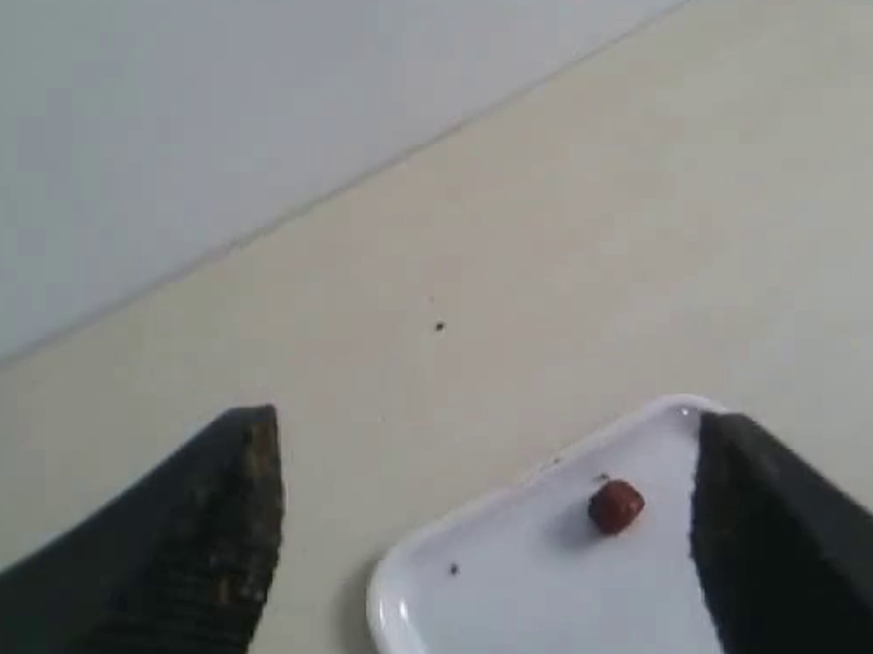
Query: If this image is rotated 90 degrees clockwise, would the loose date end up above or below the gripper?
Result: below
Query: Pushing the loose date rightward: does that bring it nearer the image centre?
Result: no
